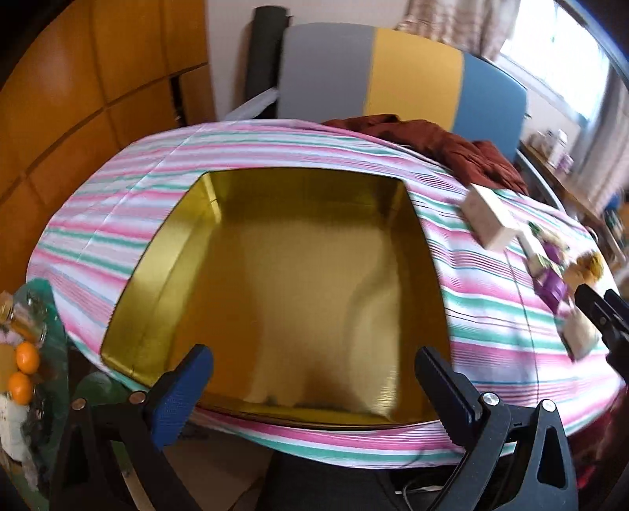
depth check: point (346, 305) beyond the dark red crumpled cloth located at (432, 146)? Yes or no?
No.

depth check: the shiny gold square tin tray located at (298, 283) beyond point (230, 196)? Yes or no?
No.

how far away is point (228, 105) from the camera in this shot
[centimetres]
111.9 centimetres.

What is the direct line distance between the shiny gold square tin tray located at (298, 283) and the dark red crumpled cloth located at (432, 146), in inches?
16.6 inches.

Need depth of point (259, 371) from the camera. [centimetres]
19.5 centimetres.

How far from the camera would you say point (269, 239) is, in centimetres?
28.1 centimetres.

